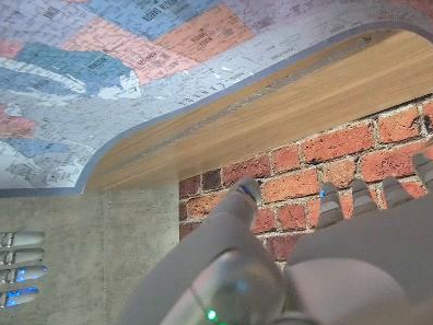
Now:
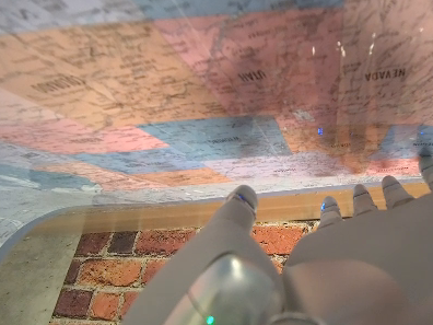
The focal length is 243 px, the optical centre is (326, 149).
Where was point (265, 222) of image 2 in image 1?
[329, 129]
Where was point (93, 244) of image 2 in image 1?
[190, 187]
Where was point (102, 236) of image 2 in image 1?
[194, 180]
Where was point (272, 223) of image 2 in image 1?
[336, 128]
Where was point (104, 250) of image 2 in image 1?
[199, 189]
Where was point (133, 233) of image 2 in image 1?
[217, 171]
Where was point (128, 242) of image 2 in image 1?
[216, 179]
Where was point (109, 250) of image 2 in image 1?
[204, 188]
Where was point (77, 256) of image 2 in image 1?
[181, 199]
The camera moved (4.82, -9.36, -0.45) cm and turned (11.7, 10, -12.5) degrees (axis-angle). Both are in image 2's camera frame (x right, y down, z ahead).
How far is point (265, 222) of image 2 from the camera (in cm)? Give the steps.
In image 1: (329, 129)
Lens distortion: small, but non-square pixels can throw off triangulation
Depth by eye ≈ 58.3 cm
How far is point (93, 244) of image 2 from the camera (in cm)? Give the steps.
In image 1: (190, 187)
Lens distortion: small, but non-square pixels can throw off triangulation
Depth by eye ≈ 68.4 cm
